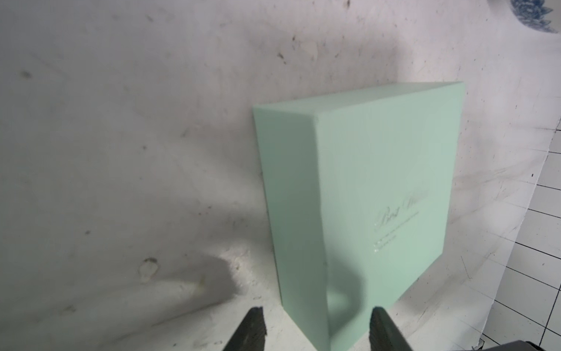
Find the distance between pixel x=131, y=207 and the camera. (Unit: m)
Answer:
0.078m.
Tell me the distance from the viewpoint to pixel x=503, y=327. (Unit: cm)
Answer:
53.4cm.
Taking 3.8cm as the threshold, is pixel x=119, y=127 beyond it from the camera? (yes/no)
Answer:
Yes.
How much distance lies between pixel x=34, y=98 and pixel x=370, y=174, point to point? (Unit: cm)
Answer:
8.9cm.
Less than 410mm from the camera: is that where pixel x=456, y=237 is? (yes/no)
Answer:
Yes.
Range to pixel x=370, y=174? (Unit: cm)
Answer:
8.2cm.
